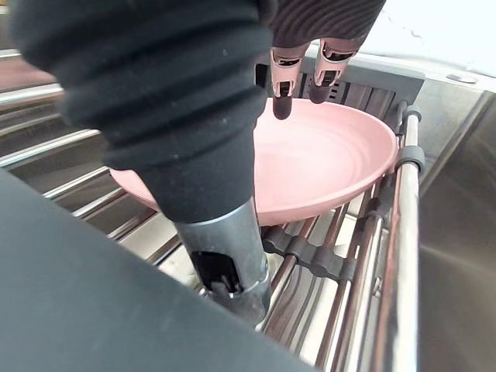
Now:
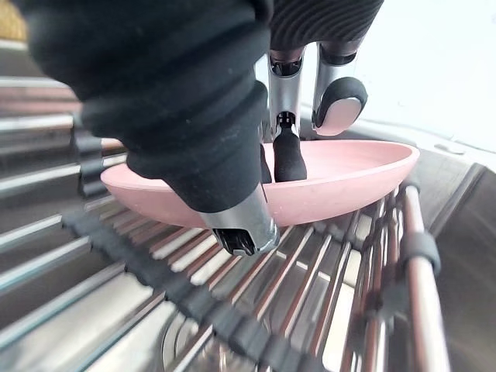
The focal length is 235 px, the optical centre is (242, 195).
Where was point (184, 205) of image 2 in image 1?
hidden
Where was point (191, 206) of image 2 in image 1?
on the gripper
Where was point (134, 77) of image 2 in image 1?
on the gripper
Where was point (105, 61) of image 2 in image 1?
on the gripper
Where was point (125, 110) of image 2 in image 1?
on the gripper
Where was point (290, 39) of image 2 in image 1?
on the gripper
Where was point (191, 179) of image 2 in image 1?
on the gripper
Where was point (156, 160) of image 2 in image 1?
on the gripper
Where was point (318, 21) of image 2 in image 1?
on the gripper
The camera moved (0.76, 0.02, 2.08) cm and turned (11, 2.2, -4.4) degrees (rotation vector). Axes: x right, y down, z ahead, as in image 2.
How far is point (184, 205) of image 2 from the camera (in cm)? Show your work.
Same point in image 1: hidden, so can't triangulate
Depth by eye ≈ 10.9 cm
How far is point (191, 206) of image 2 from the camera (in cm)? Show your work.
Same point in image 1: it moves with the camera, so can't triangulate
Depth by eye ≈ 7.4 cm
